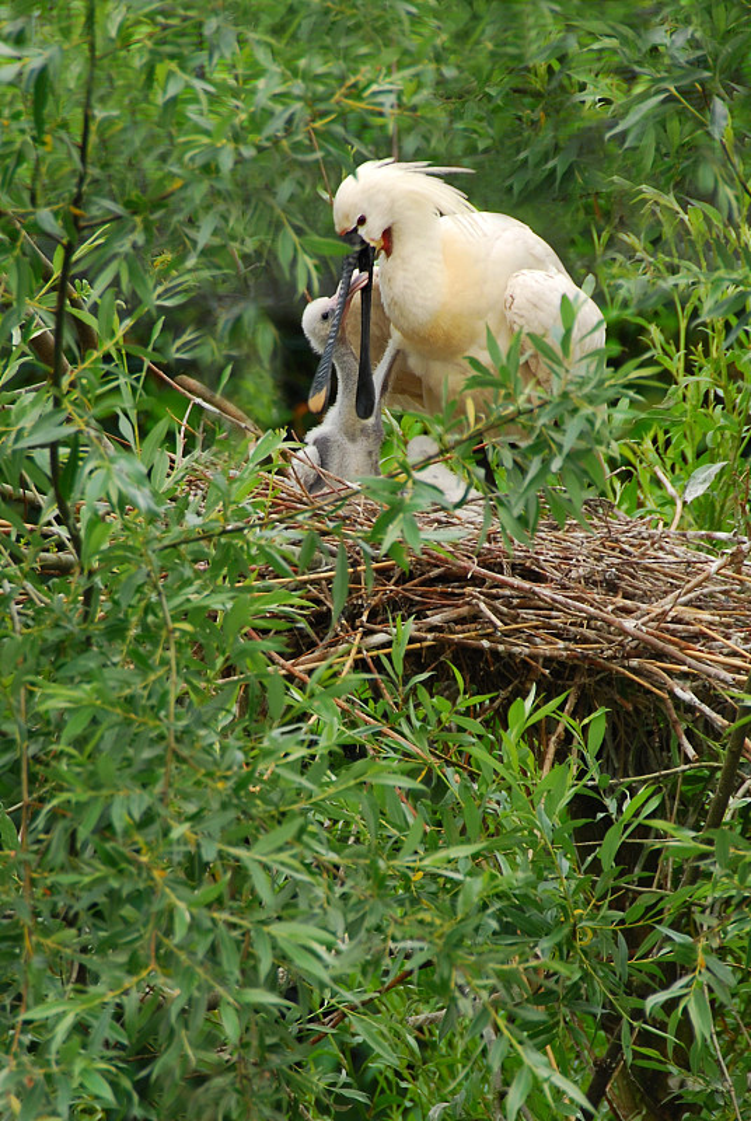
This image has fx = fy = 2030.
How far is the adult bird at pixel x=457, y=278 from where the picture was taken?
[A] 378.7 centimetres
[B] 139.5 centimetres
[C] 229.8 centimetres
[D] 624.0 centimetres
C
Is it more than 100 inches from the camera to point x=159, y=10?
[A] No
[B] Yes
A
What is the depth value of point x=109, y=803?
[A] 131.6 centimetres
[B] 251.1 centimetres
A
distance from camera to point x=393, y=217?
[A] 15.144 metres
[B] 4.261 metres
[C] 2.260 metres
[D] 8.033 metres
C
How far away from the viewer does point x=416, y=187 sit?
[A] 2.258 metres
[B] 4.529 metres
A
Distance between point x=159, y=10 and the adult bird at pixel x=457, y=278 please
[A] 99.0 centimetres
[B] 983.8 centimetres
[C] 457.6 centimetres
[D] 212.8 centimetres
A
